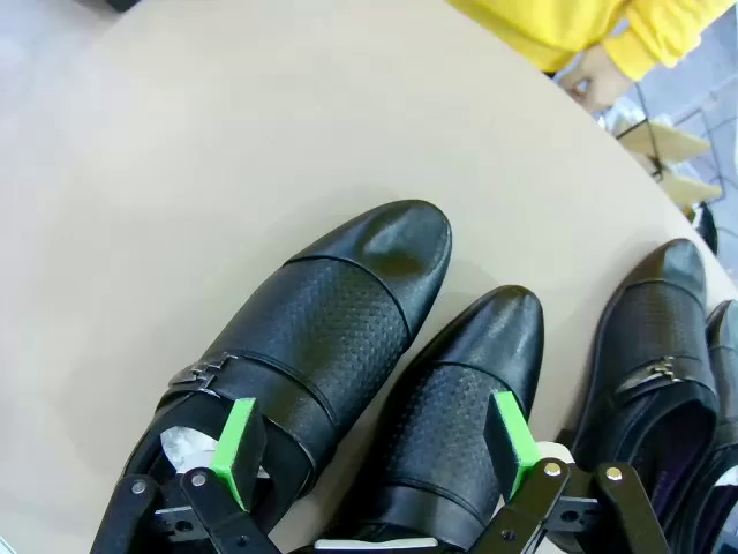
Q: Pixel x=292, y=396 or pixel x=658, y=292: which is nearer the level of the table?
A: Pixel x=658, y=292.
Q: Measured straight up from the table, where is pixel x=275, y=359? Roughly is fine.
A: 74mm.
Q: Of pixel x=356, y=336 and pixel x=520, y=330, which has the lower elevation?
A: Pixel x=520, y=330.
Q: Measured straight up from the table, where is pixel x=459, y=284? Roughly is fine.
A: 0mm.
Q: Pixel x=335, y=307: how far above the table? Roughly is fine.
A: 59mm.
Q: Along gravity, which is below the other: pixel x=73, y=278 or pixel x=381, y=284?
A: Pixel x=73, y=278.
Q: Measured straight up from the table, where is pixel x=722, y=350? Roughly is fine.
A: 38mm.
